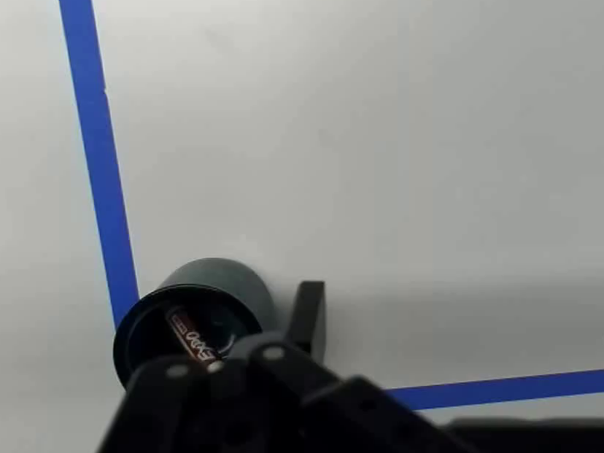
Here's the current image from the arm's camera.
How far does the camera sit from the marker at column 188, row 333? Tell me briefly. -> The marker at column 188, row 333 sits about 16 in away.
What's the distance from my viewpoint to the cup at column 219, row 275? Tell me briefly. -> Estimated at 16 in.
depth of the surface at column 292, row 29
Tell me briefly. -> Close to 16 in.
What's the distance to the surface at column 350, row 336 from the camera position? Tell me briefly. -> 18 in from the camera.
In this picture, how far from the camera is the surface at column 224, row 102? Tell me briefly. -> The surface at column 224, row 102 sits about 17 in away.
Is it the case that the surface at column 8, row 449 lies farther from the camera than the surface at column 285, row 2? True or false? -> True.
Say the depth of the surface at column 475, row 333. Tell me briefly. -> Depth: 18 in.
